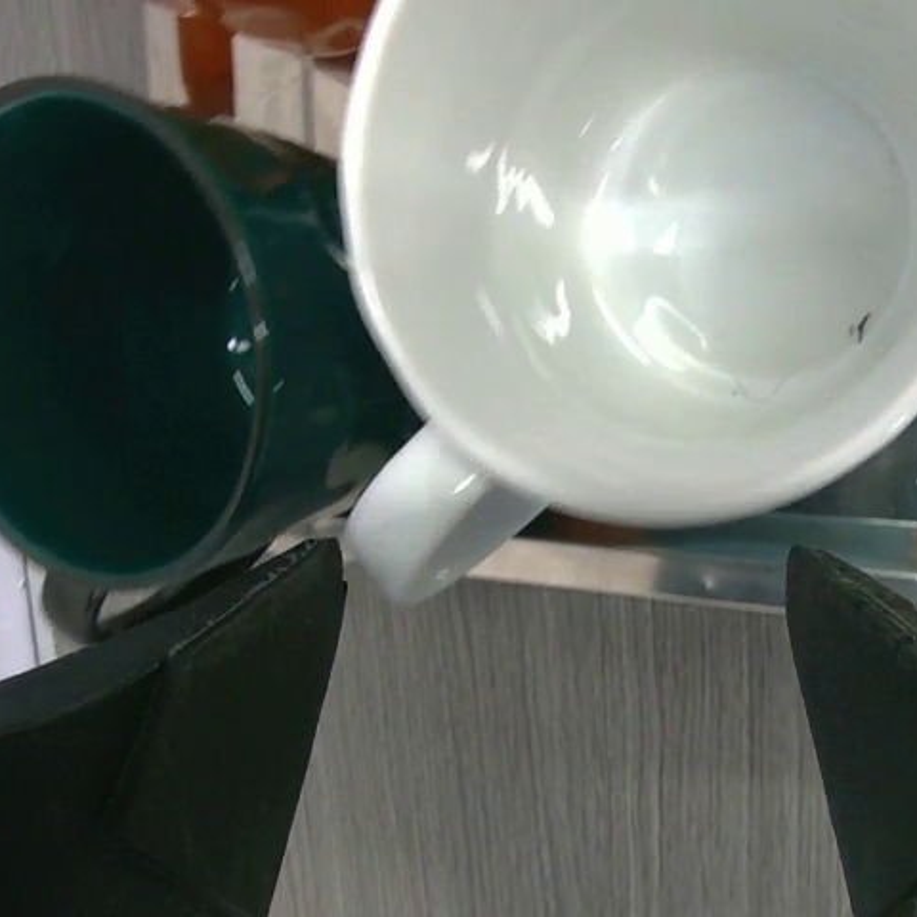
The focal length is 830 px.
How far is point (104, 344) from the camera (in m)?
0.18
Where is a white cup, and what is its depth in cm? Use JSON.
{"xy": [686, 195], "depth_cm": 17.2}
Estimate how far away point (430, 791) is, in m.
0.24
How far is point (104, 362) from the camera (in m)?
0.18
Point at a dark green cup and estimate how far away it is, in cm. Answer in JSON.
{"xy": [163, 402], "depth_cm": 19.0}
